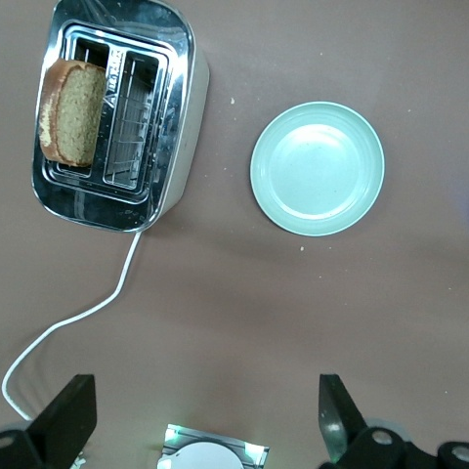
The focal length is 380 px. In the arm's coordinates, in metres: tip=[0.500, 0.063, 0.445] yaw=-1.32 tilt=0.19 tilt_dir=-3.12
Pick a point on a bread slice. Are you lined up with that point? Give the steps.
Bread slice: at (74, 83)
Where the gripper would land: (237, 202)
Gap right in the picture ≈ -0.151 m
Gap up in the picture ≈ 0.155 m
Picture right, in the arm's axes = (cos(yaw), sin(yaw)) = (cos(-1.32), sin(-1.32)) = (0.248, -0.969)
Picture up, in the arm's axes = (-sin(yaw), cos(yaw)) = (0.969, 0.248)
Move = gap right · picture right + gap up · picture up = -0.151 · (0.248, -0.969) + 0.155 · (0.969, 0.248) = (0.113, 0.185) m
New position = tip + move = (0.500, 0.063) + (0.113, 0.185) = (0.613, 0.248) m
Distance to move = √(0.113² + 0.185²) = 0.217 m
Lined up (within 0.02 m)? 0.217 ≥ 0.02, so no
